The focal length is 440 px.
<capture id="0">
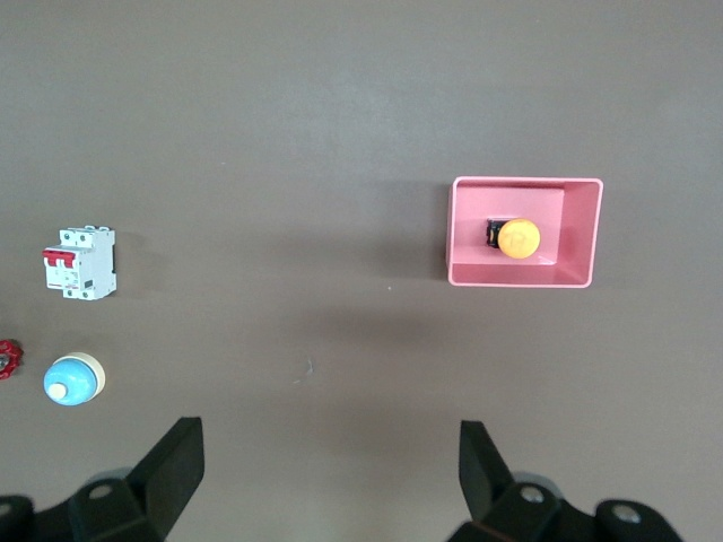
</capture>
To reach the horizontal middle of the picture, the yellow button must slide left.
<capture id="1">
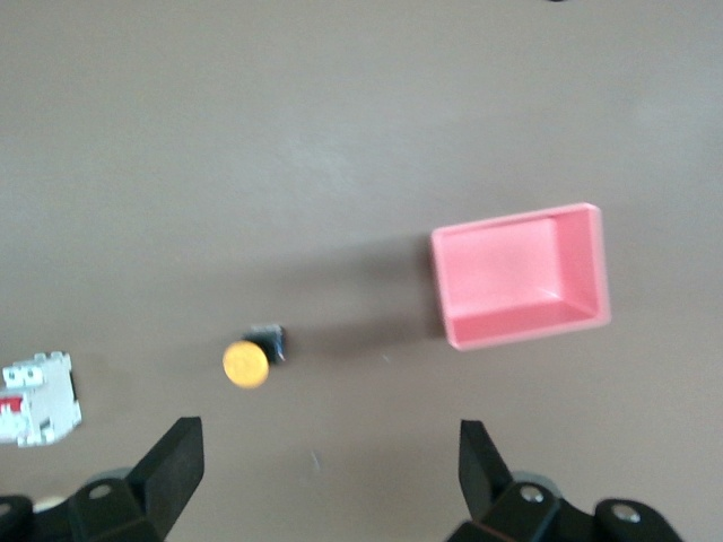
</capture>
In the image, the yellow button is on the left.
